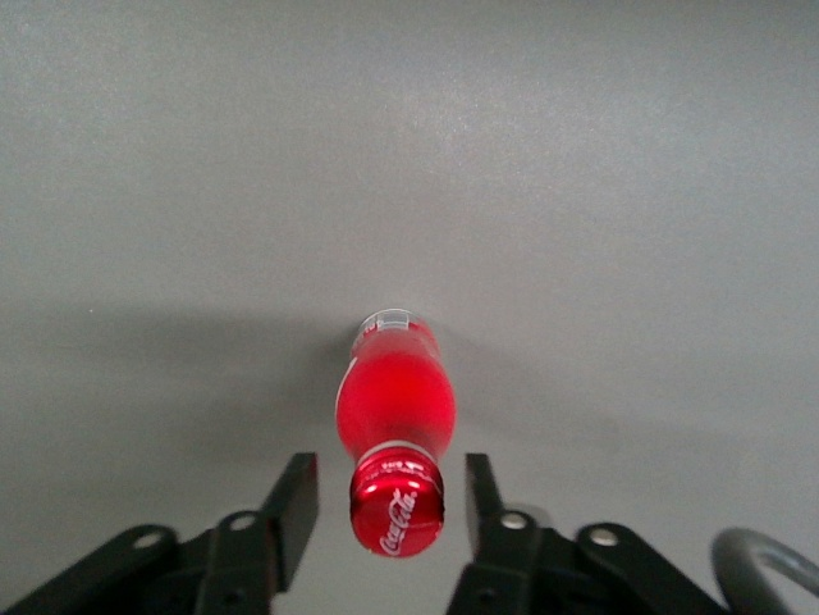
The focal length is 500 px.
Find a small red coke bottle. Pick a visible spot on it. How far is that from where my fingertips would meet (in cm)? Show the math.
Where the fingertips would meet: at (384, 477), depth ≈ 15.5 cm
Small red coke bottle: at (393, 418), depth ≈ 16.6 cm
Ahead = object depth - fingertip depth = 16.6 - 15.5 = 1.1 cm
Right of the fingertips ≈ 0.2 cm
Down from the fingertips ≈ -1.6 cm
Distance = sqrt(ahead^2 + right^2 + down^2) = sqrt(1.1^2 + 0.2^2 + (-1.6)^2) = 2.0 cm
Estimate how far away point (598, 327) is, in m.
0.31
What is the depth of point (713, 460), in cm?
32.9
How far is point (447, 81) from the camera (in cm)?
27.6
